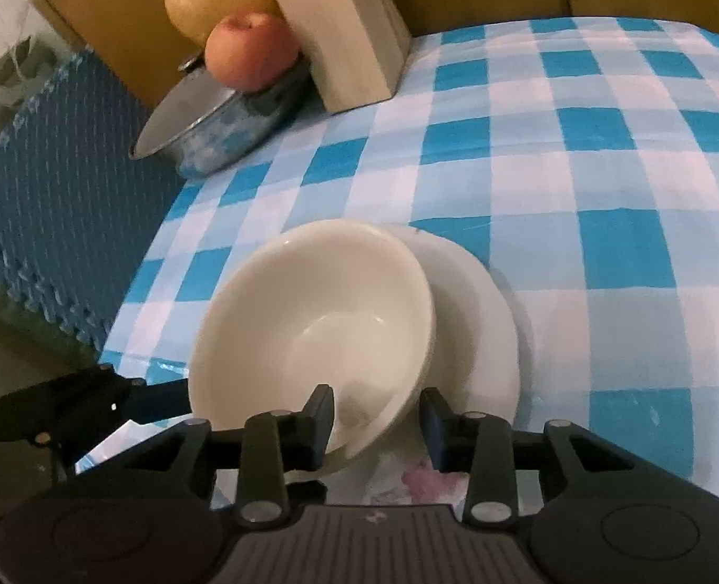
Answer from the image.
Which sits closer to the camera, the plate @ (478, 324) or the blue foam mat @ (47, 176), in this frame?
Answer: the plate
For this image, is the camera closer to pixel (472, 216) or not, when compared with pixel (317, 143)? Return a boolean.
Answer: true
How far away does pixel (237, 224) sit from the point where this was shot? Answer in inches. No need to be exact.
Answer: around 14 in
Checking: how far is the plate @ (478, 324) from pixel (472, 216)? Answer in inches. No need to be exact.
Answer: around 4 in
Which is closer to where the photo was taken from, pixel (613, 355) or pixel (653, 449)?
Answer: pixel (653, 449)
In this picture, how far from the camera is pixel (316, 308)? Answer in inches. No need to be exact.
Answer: around 7 in
